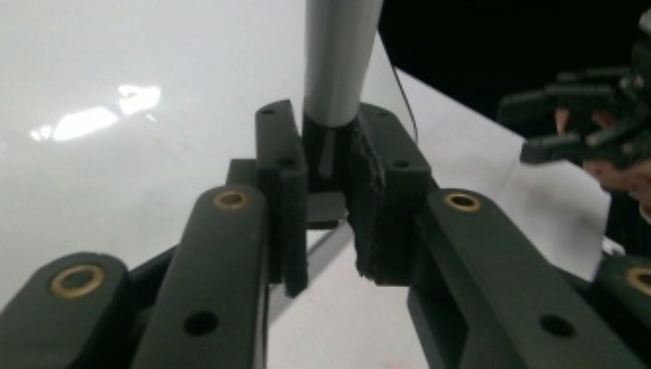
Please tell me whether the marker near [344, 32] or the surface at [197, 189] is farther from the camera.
surface at [197, 189]
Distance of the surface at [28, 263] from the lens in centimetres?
15.5
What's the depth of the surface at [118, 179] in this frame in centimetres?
18.7
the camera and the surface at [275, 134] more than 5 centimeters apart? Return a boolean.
true
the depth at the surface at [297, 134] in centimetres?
9.6
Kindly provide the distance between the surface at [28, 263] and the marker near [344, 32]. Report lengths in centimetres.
15.5
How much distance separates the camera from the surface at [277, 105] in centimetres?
11.1
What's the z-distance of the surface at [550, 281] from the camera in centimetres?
6.3
